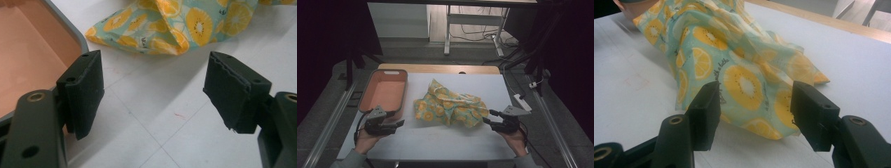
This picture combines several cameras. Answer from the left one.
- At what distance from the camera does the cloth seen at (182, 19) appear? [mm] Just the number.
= 206
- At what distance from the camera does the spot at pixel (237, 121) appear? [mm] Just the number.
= 87
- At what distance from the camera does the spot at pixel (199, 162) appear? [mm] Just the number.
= 181
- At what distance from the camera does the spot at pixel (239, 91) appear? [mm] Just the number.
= 84
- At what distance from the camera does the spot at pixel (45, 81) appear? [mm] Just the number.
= 209
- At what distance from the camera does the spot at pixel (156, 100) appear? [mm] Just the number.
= 214
